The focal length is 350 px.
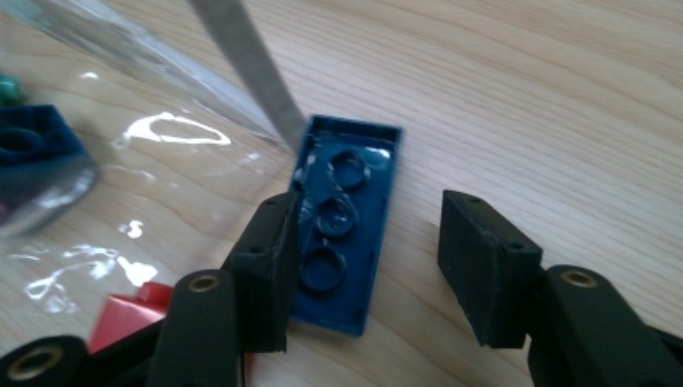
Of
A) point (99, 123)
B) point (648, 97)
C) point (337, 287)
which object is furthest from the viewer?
point (99, 123)

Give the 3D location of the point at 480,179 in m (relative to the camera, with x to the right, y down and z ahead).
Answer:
(0.046, -0.005, 0.116)

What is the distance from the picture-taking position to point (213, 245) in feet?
0.392

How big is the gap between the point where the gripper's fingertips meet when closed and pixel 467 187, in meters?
0.034

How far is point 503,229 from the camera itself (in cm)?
7.1

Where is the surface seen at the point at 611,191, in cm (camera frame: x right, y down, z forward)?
(8.6, -0.1, 11.0)

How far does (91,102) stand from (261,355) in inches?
4.97

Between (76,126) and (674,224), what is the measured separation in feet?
0.708

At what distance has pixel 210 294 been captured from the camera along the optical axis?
6.2 centimetres

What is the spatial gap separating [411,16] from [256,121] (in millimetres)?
76

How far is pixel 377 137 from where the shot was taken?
105 mm

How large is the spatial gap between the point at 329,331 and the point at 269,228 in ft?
0.154

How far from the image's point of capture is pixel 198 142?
13.4 centimetres

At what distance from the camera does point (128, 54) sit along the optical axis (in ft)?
0.499

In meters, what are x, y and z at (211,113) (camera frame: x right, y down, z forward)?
(-0.051, -0.031, 0.137)

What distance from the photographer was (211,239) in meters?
0.120

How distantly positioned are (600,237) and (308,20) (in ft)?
0.438

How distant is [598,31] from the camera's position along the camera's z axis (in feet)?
0.424

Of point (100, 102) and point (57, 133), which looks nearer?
point (57, 133)

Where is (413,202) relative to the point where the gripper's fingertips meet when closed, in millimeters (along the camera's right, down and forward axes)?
(15, -4, 4)

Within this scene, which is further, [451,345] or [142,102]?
[142,102]

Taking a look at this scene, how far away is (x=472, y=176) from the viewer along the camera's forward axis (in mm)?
117

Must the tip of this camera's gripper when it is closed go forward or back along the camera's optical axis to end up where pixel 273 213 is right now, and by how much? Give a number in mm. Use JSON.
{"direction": "back", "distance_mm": 29}

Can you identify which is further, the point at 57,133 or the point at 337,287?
the point at 57,133

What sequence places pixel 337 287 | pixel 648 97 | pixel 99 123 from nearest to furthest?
pixel 337 287 < pixel 648 97 < pixel 99 123

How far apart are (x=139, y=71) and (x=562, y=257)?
6.86 inches

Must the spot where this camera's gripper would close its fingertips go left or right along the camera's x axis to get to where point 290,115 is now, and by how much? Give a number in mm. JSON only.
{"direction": "left", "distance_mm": 25}
